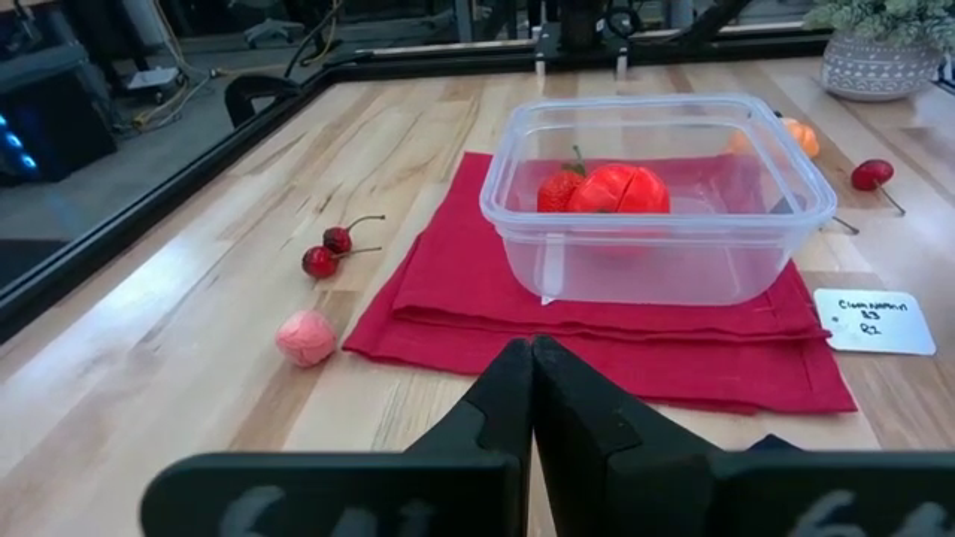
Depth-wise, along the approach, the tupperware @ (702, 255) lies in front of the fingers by 6 inches.
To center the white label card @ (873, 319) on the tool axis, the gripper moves 8 inches right and 2 inches down.
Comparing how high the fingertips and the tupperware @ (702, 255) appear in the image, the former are lower.
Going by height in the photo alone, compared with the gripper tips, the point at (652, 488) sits lower.
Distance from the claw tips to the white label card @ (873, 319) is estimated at 10 inches.
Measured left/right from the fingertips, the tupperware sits 4 inches right.
